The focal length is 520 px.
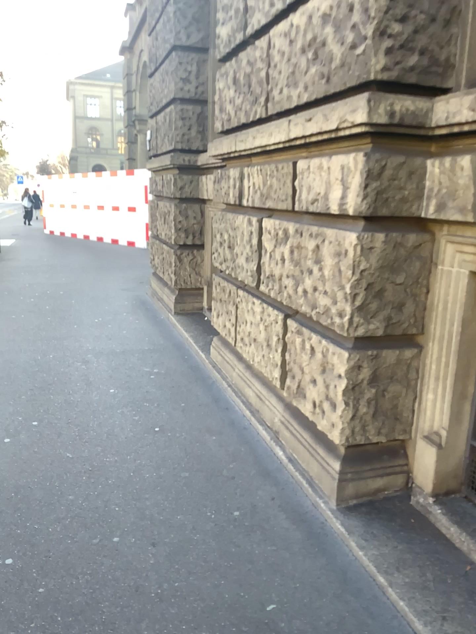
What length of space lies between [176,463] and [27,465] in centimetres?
80

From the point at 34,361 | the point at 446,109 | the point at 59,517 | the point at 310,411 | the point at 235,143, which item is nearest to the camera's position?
the point at 446,109

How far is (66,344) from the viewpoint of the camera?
16.4 ft

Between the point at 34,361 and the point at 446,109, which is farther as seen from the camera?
the point at 34,361

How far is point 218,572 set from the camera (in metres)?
2.05

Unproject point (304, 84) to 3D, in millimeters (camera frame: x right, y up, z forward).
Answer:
(324, 1080, 2502)

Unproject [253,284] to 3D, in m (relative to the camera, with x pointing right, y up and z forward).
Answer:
(0.10, 0.16, 3.38)

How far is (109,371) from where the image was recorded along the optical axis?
14.0 feet

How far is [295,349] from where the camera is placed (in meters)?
2.76

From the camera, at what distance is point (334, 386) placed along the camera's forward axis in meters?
2.39

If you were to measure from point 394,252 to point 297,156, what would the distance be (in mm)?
819

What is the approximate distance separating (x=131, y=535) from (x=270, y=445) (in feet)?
3.34

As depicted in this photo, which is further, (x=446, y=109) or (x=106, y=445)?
(x=106, y=445)

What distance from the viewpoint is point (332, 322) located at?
2.37 meters

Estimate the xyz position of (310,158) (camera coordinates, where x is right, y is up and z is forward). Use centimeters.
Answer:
(36, 75, 258)

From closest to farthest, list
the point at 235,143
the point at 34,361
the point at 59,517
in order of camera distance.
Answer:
the point at 59,517 < the point at 235,143 < the point at 34,361

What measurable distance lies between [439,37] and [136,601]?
241 centimetres

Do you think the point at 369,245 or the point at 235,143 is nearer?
the point at 369,245

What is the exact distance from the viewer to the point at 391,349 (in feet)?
7.55

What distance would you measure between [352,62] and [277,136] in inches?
31.0

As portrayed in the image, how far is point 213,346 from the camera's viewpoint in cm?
442

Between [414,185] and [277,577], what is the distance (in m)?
1.64

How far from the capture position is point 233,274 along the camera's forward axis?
12.5 ft
